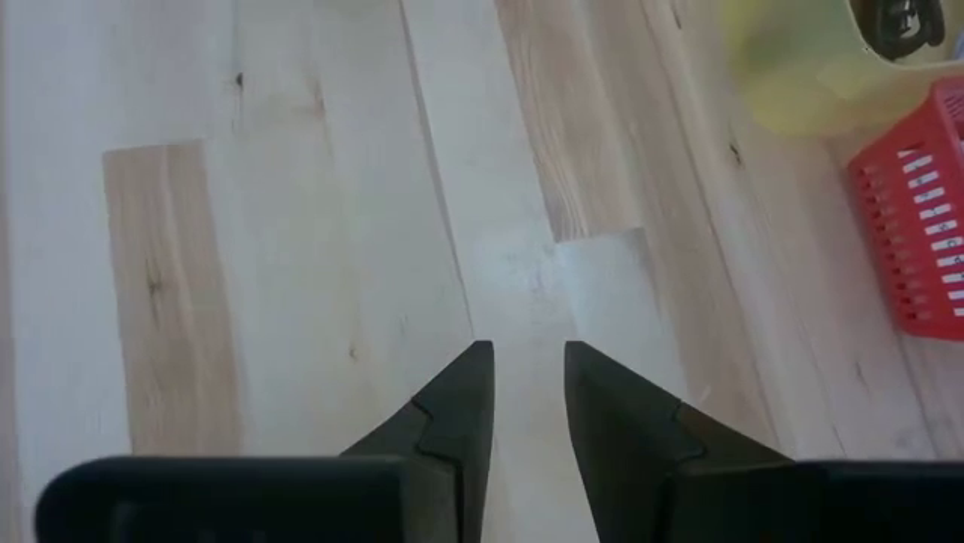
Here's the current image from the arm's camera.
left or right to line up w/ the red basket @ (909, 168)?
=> Right
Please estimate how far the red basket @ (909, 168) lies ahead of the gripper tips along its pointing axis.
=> ~11 centimeters
